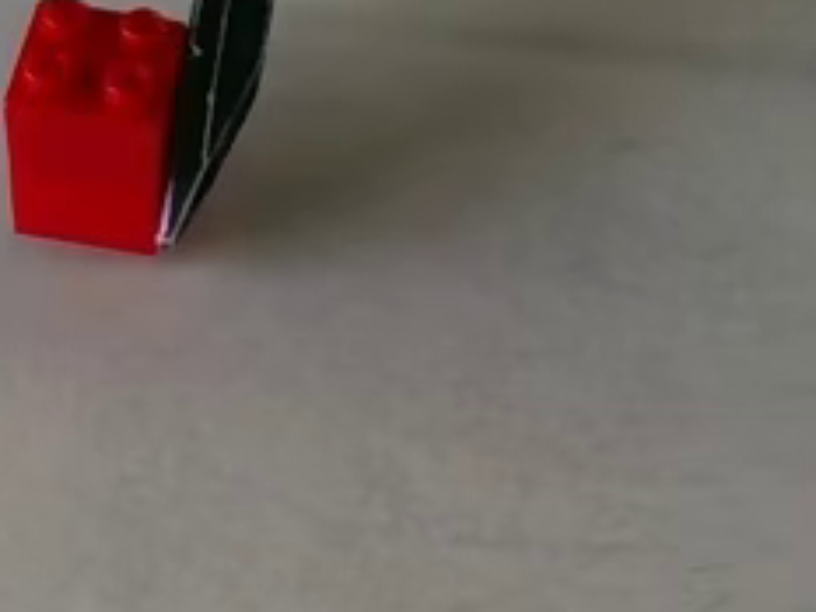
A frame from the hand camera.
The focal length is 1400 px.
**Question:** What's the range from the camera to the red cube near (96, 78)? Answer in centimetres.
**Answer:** Roughly 27.2 cm

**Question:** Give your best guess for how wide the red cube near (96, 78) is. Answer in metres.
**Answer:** Roughly 0.032 m

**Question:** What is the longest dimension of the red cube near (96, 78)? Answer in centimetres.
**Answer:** Roughly 4.6 cm

